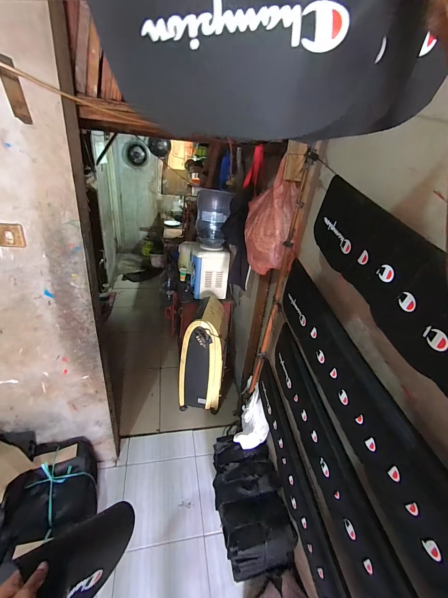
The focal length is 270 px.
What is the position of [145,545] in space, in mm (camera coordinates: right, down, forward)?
(-344, 1076, 1195)

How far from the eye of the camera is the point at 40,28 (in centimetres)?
67.7

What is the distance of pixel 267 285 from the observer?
1.472 m

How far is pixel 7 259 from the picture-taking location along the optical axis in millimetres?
963

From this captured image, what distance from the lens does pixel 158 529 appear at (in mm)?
1267

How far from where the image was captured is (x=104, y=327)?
8.839 ft

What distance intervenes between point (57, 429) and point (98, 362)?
424 millimetres

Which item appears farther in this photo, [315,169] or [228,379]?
[228,379]

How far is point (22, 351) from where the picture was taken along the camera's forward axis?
3.713 ft

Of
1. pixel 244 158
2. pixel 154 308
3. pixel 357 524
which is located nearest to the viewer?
pixel 357 524

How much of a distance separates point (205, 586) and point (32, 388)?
1111mm

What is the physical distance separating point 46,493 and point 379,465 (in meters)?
1.292

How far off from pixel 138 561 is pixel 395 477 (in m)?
1.158

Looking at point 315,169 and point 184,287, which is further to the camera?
point 184,287

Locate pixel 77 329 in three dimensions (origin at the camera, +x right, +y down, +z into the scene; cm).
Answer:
(-60.5, 12.3, 113.3)

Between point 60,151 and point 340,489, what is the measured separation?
4.159ft

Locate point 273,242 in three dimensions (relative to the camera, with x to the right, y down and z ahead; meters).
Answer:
(0.208, -0.239, 1.151)

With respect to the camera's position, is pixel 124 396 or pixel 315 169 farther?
pixel 124 396

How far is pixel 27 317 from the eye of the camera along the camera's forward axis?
1072 millimetres

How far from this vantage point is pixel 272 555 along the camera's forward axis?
1145 mm

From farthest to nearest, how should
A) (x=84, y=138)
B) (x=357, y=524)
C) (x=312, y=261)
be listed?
(x=84, y=138) > (x=312, y=261) > (x=357, y=524)

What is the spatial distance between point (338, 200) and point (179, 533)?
1.538 m

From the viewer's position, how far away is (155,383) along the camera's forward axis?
2086 mm
